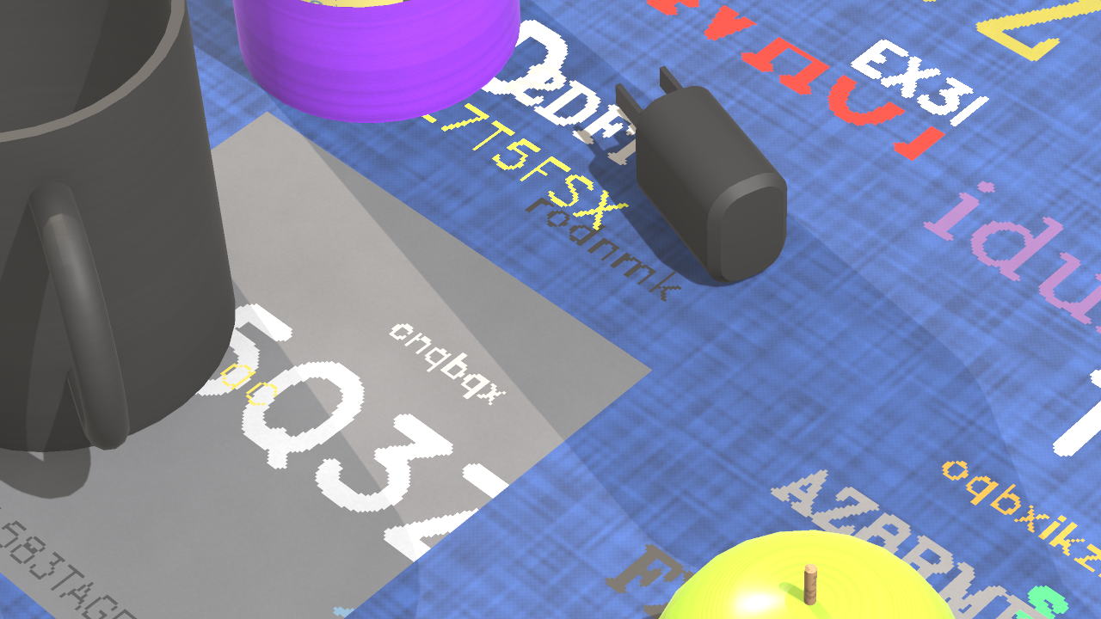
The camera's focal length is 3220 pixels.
Camera distance of the mug? Tell me briefly. -> The mug sits about 28.3 inches away.
Okay, and how long is the charger? Tell me briefly. -> 1.9 inches end to end.
Guess how far the charger is from the lens. Tell me briefly. -> 30.5 inches from the camera.
